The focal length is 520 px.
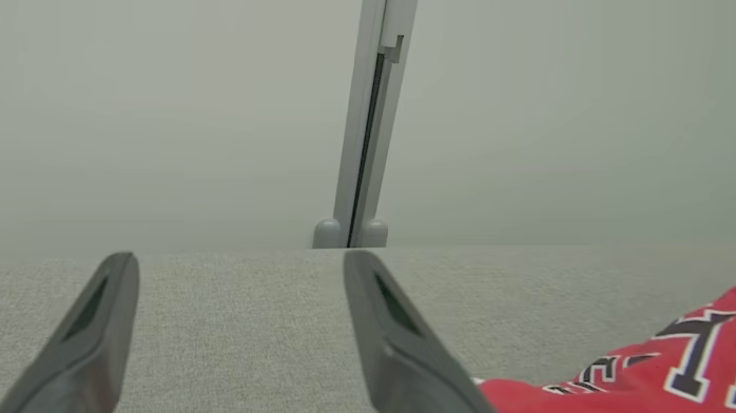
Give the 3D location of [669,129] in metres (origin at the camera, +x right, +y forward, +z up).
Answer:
(0.447, 0.889, 0.115)

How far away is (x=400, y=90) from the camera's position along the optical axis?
2.412ft

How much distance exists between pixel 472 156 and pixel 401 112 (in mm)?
136

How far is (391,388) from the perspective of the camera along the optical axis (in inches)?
3.23

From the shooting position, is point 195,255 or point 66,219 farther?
point 66,219

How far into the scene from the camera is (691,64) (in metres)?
0.85

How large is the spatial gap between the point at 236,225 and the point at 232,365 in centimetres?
48.2

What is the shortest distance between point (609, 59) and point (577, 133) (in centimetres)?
10.8

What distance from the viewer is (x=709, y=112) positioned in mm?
897

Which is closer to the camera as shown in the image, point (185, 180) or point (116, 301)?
point (116, 301)

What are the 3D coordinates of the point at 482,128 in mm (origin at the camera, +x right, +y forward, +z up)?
(159, 797, 111)

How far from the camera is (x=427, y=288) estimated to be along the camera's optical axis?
15.80 inches

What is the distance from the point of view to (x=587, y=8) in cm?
76.4

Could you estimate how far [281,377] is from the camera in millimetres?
279

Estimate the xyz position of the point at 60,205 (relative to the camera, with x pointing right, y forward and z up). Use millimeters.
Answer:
(-420, 648, 2)

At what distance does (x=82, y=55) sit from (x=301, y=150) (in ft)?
1.01

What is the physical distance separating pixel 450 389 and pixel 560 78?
791mm

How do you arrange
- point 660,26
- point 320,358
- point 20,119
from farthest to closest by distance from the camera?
point 660,26, point 20,119, point 320,358

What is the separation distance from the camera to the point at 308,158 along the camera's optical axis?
0.74 m

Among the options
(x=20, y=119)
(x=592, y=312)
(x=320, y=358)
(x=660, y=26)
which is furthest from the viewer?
(x=660, y=26)

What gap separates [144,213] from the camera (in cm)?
69.2

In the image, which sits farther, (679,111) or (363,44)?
(679,111)

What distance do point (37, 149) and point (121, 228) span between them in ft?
0.51
